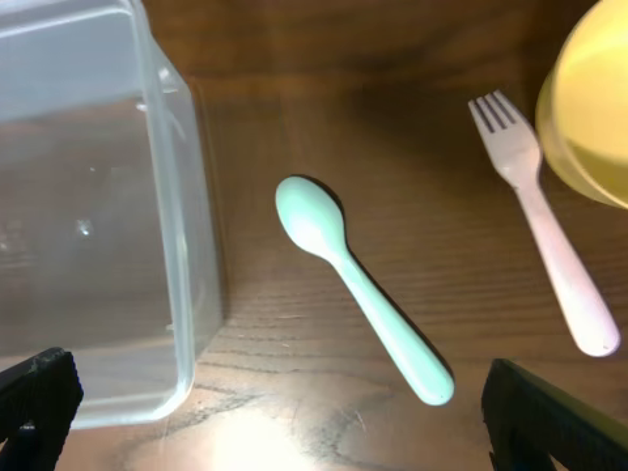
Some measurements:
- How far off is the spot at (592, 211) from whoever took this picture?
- roughly 253 mm
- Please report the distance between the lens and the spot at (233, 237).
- roughly 262 mm
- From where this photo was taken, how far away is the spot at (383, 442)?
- roughly 258 mm
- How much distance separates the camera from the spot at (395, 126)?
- roughly 258 mm
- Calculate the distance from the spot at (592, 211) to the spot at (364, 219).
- roughly 127 mm
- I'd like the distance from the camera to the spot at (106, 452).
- roughly 265 mm
